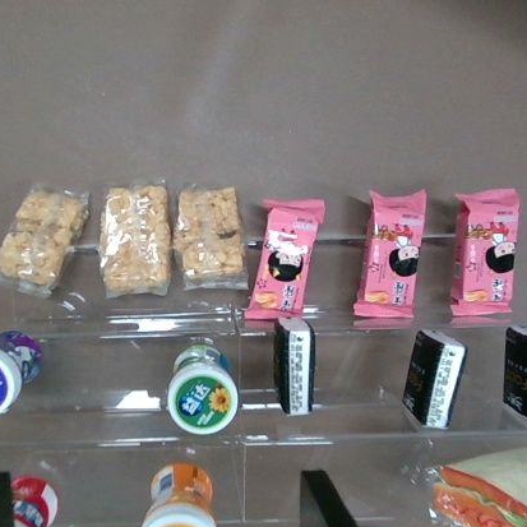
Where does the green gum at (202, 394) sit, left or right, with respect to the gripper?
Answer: Pretty sure it's right.
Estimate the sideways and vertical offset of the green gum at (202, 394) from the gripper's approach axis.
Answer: Shift 1.6 cm right and 4.3 cm down.
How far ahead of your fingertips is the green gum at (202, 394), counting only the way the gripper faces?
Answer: The green gum at (202, 394) is 22.2 cm ahead.
